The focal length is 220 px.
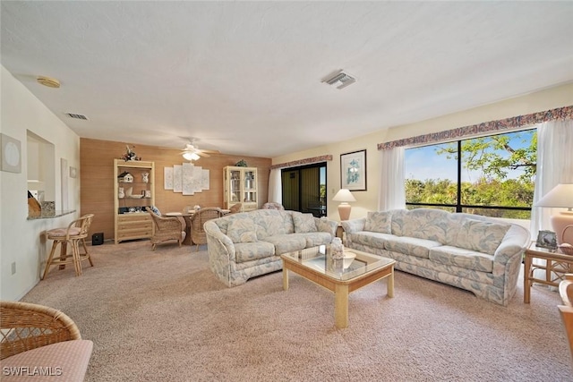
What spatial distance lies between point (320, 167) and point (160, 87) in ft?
14.0

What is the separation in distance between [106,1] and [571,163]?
4.57 meters

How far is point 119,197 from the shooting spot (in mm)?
5086

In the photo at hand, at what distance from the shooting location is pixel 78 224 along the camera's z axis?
168 inches

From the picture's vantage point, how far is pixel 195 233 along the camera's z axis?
425 cm

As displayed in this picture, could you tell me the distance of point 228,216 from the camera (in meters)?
3.46

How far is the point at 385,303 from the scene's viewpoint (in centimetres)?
224

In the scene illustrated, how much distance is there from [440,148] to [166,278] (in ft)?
15.6

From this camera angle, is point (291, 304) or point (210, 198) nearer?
point (291, 304)

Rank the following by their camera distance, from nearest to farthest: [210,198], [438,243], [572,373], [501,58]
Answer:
[572,373]
[501,58]
[438,243]
[210,198]

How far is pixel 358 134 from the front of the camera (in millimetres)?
4688

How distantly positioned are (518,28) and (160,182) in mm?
6561

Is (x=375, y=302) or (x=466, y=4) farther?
(x=375, y=302)

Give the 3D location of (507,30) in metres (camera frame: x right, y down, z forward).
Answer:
(1.67, -1.21, 1.67)

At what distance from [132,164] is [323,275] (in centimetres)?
503

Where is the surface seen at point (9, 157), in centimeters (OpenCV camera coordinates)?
(-271, -32, 215)

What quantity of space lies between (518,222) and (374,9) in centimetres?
355

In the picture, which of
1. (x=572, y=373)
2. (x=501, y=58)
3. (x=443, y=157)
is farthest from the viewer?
(x=443, y=157)

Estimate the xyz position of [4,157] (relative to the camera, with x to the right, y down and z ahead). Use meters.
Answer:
(-2.67, -0.31, 2.09)

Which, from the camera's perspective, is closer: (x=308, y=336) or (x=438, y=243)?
(x=308, y=336)

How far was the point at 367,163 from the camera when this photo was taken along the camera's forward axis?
4.65 m

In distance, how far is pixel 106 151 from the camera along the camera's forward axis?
5082 millimetres

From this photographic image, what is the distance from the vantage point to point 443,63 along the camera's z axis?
209 cm
